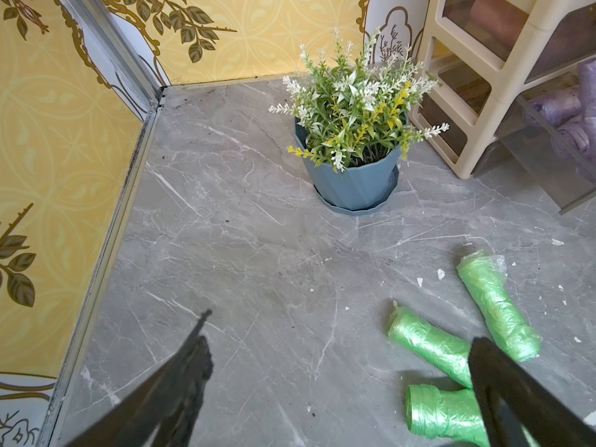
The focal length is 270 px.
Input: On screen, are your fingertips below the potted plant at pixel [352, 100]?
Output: yes
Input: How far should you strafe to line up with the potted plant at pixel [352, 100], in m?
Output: right by 0.016
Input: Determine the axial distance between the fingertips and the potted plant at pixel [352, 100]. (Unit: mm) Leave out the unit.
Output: 197
